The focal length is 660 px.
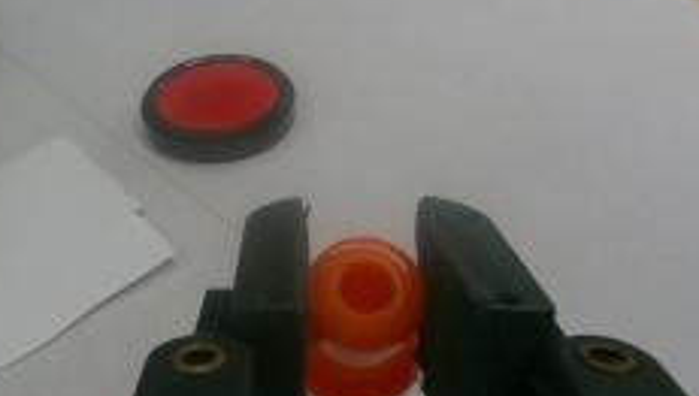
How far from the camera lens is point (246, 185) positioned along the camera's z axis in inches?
10.59

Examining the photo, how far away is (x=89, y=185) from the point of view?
0.881 feet

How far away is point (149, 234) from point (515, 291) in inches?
7.66

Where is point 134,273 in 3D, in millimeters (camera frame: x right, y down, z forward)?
(-78, 27, 233)

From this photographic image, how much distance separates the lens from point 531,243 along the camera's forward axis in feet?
0.805

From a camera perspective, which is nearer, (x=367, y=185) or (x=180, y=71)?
(x=367, y=185)

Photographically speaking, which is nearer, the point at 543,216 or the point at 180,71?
the point at 543,216

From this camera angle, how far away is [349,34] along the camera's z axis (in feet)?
1.185

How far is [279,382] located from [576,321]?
0.167m

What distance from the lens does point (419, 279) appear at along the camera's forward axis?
0.313ft

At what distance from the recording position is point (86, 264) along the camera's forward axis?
0.236 m

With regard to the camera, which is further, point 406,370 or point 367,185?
point 367,185

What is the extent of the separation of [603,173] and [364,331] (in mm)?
211

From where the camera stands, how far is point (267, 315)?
0.243ft

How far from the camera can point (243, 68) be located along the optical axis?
0.313m

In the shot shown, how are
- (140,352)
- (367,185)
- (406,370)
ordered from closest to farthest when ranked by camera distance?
1. (406,370)
2. (140,352)
3. (367,185)

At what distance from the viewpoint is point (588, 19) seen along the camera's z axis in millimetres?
371

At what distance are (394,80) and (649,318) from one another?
0.535 feet

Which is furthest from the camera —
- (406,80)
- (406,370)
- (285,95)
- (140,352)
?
(406,80)

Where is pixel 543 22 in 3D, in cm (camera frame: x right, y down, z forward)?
(10.4, -9.5, 36.8)

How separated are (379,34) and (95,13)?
0.169m

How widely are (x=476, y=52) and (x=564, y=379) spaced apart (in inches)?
11.61

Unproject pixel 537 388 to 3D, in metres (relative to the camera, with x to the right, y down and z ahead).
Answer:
(0.021, 0.021, 0.074)
